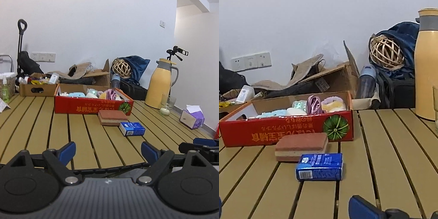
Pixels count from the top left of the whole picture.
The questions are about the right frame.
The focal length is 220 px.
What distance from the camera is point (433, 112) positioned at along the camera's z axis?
0.56 metres

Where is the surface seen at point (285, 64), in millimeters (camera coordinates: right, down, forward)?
(-245, -269, 1273)

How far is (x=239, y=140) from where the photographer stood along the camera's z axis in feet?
1.66

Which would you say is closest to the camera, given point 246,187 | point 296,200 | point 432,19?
point 296,200

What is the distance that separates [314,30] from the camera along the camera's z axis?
121.5cm

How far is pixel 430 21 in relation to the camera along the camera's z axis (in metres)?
0.53

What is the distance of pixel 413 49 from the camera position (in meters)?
0.99

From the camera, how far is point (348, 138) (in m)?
0.49

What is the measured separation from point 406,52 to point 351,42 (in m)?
0.33

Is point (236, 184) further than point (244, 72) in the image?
No

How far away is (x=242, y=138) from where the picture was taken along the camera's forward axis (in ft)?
1.65

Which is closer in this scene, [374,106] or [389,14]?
[374,106]

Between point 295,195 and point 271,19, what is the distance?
3.765 feet

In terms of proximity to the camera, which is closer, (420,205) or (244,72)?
(420,205)

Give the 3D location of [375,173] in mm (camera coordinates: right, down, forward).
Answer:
(82, 104, 354)

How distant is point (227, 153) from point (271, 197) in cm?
22.9

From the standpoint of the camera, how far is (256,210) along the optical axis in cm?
27.8

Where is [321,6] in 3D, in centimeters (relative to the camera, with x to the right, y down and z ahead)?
(-1.6, -59.3, 117.7)

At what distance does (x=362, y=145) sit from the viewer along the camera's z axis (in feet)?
1.53

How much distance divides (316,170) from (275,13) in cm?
111.6

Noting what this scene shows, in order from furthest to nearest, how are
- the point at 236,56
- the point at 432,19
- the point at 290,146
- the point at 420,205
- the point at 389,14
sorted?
1. the point at 236,56
2. the point at 389,14
3. the point at 432,19
4. the point at 290,146
5. the point at 420,205

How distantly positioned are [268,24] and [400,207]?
3.997ft

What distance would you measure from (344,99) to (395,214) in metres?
0.60
